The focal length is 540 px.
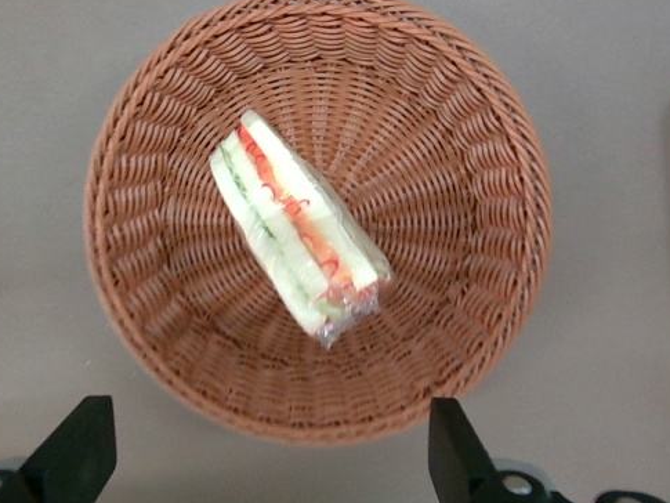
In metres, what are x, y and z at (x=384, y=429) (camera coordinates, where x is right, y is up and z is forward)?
(0.033, -0.120, 0.367)

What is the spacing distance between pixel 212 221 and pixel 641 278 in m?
0.318

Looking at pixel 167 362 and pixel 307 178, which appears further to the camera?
pixel 167 362

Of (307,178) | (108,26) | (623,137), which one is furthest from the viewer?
(623,137)

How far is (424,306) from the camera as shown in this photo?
389 mm

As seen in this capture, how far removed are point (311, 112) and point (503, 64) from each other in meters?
0.136

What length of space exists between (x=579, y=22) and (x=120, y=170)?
0.320 metres

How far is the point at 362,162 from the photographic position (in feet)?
1.177

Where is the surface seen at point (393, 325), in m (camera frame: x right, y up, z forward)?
(0.042, -0.053, 0.392)

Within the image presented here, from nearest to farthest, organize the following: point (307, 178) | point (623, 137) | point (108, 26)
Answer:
point (307, 178) < point (108, 26) < point (623, 137)

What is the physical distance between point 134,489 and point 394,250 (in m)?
0.290

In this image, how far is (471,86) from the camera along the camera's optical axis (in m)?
0.319

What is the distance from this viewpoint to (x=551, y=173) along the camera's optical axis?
38.5cm

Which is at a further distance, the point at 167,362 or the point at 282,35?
the point at 167,362

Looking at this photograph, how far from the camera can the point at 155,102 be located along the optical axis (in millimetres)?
323

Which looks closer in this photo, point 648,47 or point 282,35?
point 282,35

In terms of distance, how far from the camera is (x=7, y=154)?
1.225ft

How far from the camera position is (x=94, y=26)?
0.355 meters

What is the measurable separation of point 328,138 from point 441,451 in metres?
0.259

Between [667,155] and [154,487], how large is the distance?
467mm

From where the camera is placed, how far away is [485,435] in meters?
0.431

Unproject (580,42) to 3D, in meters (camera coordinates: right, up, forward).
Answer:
(0.168, 0.143, 0.365)

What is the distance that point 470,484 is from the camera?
0.114m
